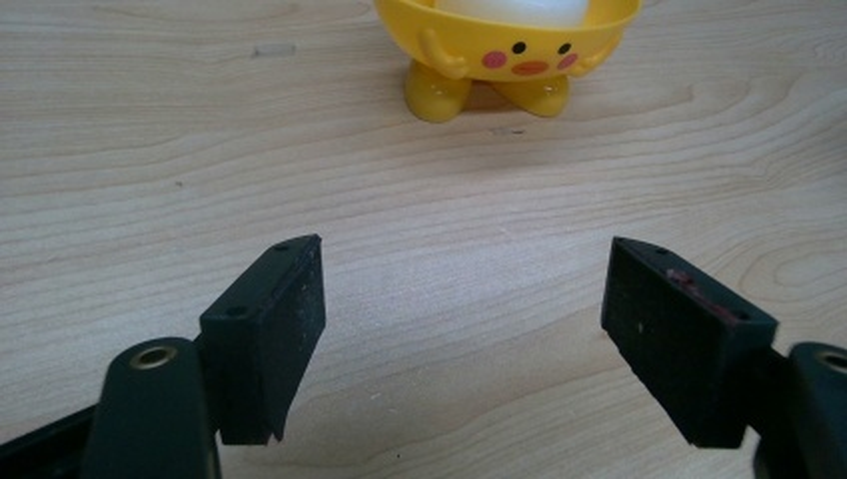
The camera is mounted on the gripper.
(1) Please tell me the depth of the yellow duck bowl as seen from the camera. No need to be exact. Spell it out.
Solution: eighteen centimetres
